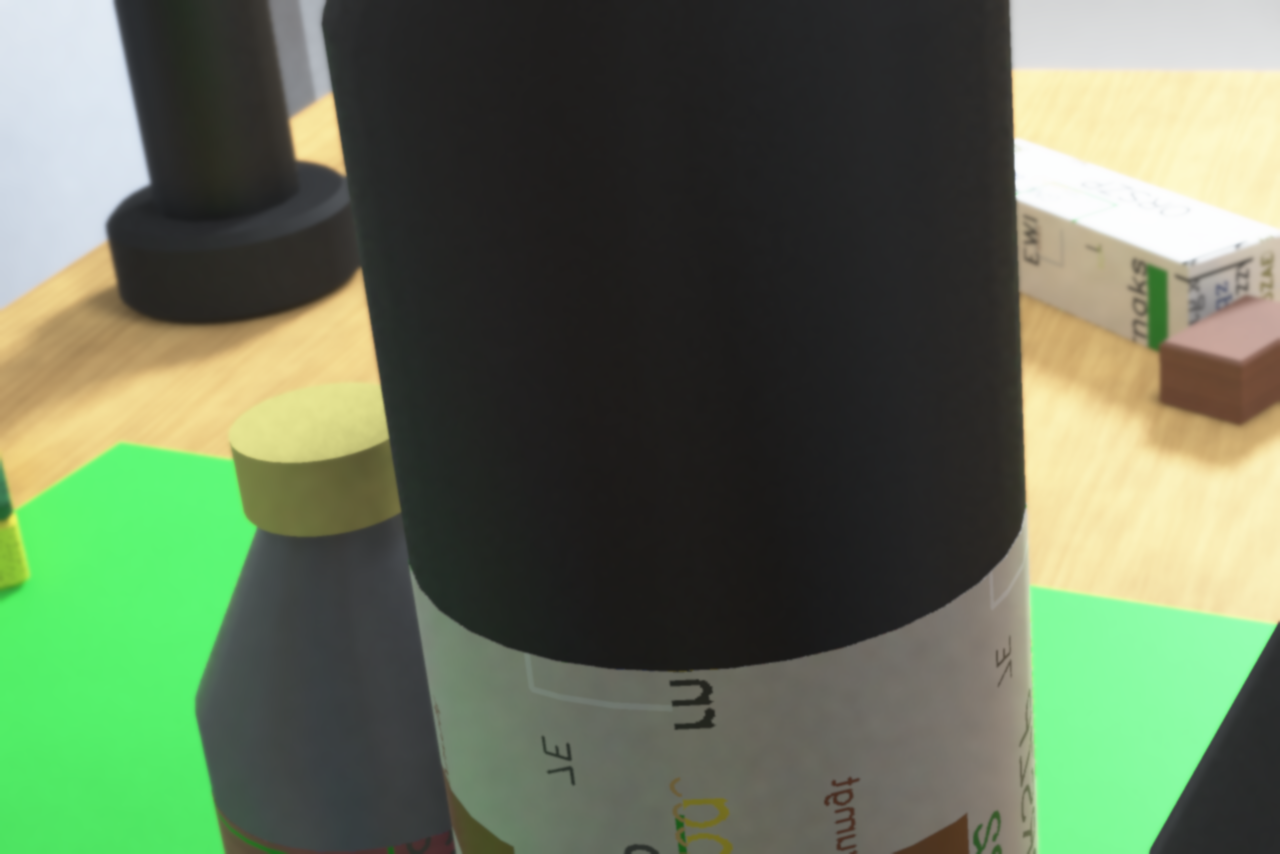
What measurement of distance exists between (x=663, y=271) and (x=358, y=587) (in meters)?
0.117

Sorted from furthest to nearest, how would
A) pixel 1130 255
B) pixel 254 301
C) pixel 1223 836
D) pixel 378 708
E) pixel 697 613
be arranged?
pixel 254 301, pixel 1130 255, pixel 378 708, pixel 697 613, pixel 1223 836

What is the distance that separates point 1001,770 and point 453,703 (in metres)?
0.076

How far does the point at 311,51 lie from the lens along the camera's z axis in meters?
2.358

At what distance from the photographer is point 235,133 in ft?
2.716

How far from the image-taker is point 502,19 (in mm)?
255

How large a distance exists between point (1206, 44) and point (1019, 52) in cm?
28.4

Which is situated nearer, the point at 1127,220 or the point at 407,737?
the point at 407,737

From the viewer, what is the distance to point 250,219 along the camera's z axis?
2.745 ft

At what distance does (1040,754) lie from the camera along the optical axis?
0.531 m

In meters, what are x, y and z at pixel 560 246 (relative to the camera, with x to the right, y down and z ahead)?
(-0.009, -0.021, 0.261)

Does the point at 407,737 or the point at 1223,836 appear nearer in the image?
the point at 1223,836

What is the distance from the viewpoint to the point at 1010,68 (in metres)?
0.286

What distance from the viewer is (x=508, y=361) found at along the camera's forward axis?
0.891 feet

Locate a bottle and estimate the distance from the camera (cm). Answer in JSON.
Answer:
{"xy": [321, 645], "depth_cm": 35.8}

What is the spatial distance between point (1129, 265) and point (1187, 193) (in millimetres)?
145

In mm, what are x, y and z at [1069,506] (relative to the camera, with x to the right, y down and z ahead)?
(122, 23, 642)

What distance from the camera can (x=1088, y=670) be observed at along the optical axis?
0.562 metres
